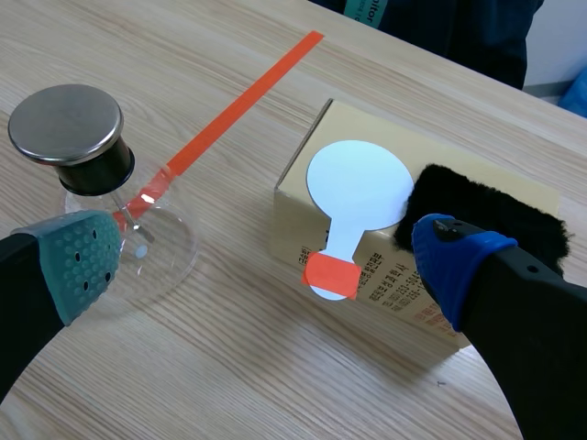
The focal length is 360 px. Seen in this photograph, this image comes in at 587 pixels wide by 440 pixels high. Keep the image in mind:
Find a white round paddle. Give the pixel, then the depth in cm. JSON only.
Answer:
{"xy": [353, 187], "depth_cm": 22.5}

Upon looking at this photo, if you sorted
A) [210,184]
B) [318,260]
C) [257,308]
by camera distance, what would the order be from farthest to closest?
1. [210,184]
2. [257,308]
3. [318,260]

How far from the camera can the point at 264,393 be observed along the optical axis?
0.264 m

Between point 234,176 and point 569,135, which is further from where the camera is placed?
point 569,135

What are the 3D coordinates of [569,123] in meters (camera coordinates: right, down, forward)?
(0.341, -0.119, 0.447)

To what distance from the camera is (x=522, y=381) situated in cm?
7.2

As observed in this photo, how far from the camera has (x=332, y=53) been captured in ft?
1.538

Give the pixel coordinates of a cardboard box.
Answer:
(367, 275)

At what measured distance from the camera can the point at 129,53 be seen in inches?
17.03

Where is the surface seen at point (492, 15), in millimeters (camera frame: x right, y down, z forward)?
(284, -299, 522)

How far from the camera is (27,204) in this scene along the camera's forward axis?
0.320m

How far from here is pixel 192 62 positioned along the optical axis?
43.5cm

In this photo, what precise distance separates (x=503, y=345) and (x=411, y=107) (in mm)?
401

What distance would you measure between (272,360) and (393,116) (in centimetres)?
30.3

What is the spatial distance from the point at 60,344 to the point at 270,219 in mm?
193

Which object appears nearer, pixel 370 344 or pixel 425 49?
pixel 370 344

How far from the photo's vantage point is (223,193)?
34.7cm

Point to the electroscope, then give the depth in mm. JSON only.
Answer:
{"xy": [95, 183], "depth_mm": 188}

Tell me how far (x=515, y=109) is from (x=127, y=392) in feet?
1.695

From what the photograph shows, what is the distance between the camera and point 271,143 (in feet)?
1.261
